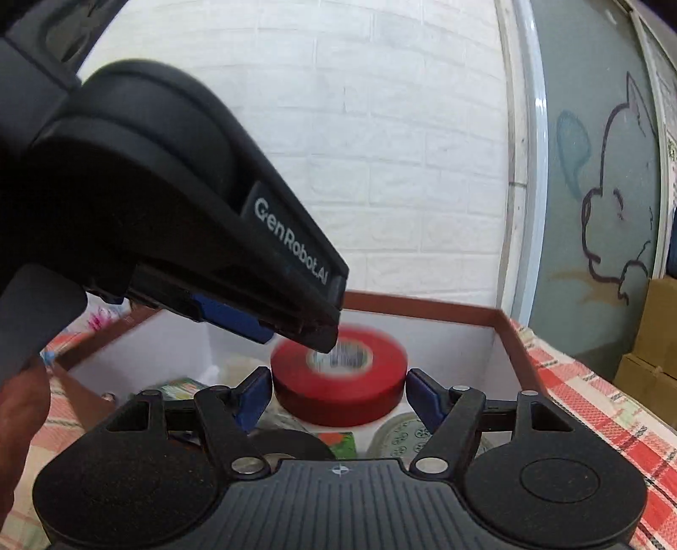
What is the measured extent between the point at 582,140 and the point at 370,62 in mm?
546

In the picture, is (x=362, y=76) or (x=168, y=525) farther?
(x=362, y=76)

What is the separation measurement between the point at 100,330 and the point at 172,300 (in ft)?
0.336

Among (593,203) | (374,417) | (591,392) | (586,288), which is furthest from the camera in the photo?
(586,288)

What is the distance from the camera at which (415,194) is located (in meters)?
0.489

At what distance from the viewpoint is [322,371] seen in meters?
0.121

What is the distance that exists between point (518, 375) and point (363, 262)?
35.9 cm

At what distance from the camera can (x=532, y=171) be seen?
1.634ft

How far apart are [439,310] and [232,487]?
8.80 inches

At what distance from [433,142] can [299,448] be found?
19.39 inches

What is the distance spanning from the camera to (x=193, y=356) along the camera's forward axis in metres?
0.283

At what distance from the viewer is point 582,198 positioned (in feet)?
1.844

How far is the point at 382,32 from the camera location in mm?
390

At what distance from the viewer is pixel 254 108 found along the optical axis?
39.0 centimetres

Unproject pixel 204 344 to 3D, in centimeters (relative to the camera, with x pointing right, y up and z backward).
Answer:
(-14.1, -4.8, -29.7)

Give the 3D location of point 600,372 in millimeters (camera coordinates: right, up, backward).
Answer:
(890, -261, -787)

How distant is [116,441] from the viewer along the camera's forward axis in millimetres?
53

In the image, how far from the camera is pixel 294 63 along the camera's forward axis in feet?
1.248

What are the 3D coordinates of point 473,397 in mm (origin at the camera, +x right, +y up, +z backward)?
(41, -31, -88)

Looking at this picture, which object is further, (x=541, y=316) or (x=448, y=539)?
(x=541, y=316)

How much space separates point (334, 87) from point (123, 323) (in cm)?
43.1

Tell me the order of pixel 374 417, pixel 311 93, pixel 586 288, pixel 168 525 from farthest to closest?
pixel 586 288, pixel 311 93, pixel 374 417, pixel 168 525

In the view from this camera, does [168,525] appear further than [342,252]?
No
